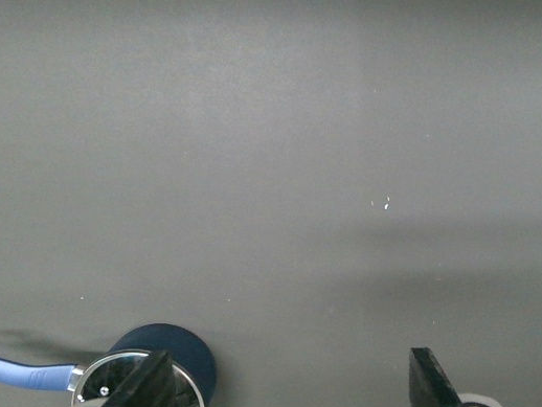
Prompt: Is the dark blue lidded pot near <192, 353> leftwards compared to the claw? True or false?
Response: true

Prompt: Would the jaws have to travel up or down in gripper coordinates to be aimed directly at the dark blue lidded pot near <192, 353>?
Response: It's down.

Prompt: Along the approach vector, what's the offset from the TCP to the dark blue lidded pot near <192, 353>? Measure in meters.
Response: I'd say 0.372 m.

